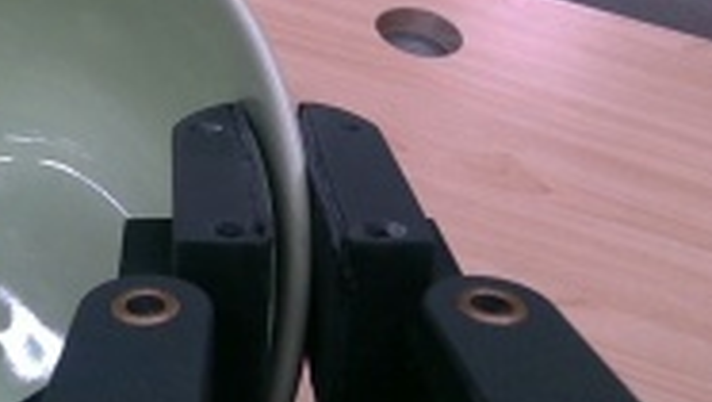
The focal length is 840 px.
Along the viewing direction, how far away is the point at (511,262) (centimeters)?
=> Around 36.8 centimeters.
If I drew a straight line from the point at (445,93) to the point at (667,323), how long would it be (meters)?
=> Looks like 0.151 meters.
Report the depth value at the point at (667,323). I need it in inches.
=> The depth is 14.4 inches.
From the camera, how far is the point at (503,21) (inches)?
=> The depth is 20.0 inches.
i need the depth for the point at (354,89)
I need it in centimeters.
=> Roughly 43.2 centimeters.
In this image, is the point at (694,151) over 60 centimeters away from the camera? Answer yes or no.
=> No
